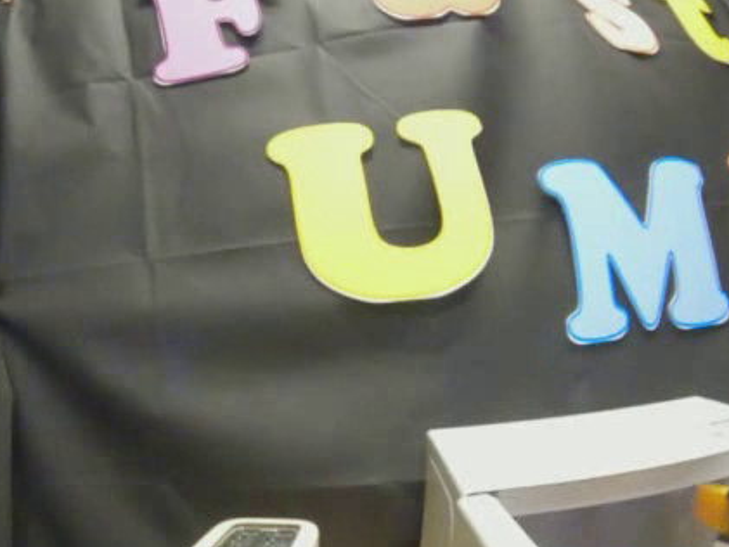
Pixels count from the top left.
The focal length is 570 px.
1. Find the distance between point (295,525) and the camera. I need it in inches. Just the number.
24.0
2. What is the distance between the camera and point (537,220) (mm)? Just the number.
885
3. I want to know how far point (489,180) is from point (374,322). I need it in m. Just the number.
0.330
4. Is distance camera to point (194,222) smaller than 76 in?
yes
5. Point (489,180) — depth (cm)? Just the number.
89.7
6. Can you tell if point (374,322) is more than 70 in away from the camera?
no
